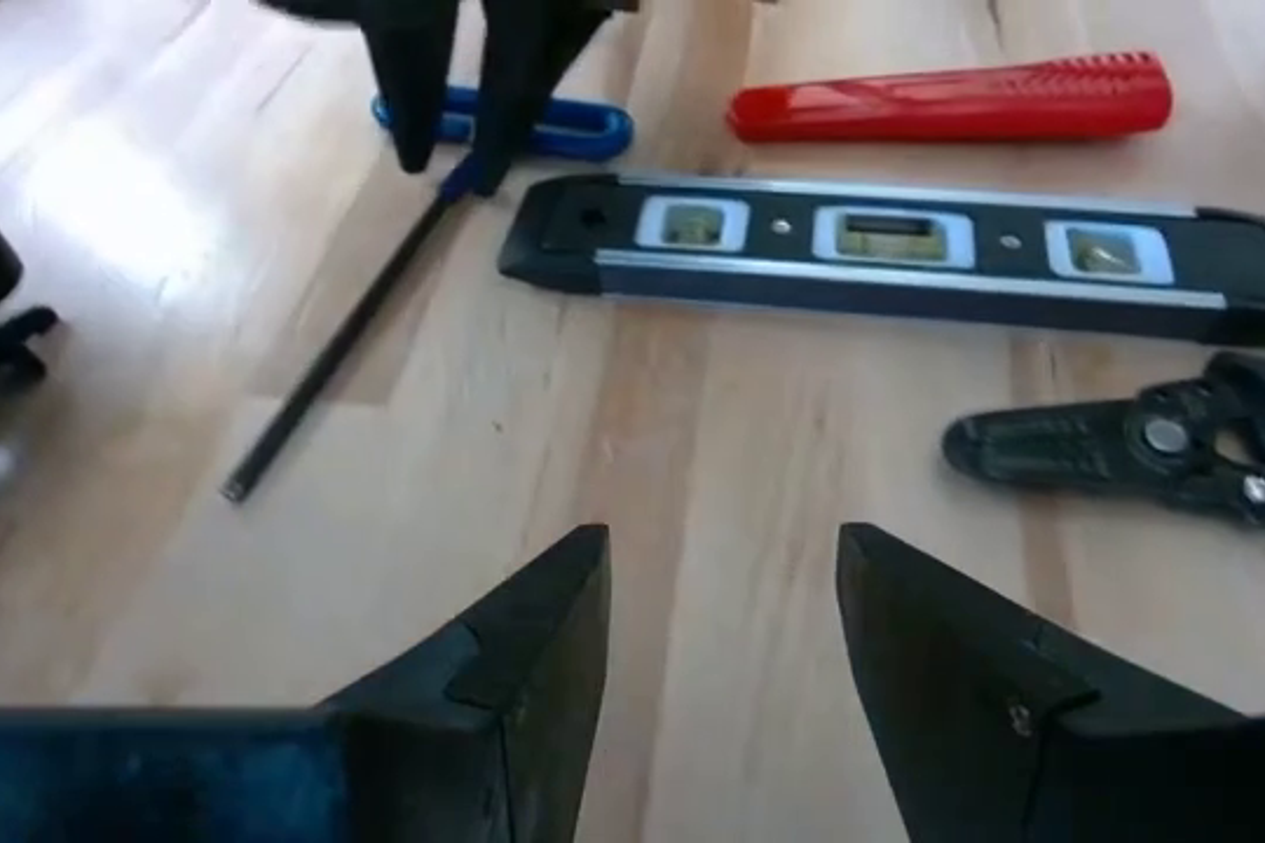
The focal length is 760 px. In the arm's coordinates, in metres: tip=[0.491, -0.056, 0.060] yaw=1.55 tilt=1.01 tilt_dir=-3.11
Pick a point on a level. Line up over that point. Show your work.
Level: pixel (919, 242)
Going straight down, the gripper lands at: (738, 704)
Offset right in the image ≈ 0.058 m
Offset up in the image ≈ 0.122 m
Image right, in the arm's axes = (cos(yaw), sin(yaw)) = (cos(1.55), sin(1.55)) = (0.021, 1.000)
Image up, in the arm's axes = (-sin(yaw), cos(yaw)) = (-1.000, 0.021)
Move = offset right × image right + offset up × image up = 0.058 × (0.021, 1.000) + 0.122 × (-1.000, 0.021) = (-0.121, 0.061) m
Target = tip + move = (0.491, -0.056) + (-0.121, 0.061) = (0.370, 0.005) m
Distance to move = √((-0.121)² + 0.061²) = 0.136 m
Lined up to begin with (within 0.02 m)? 0.136 ≥ 0.02, so no
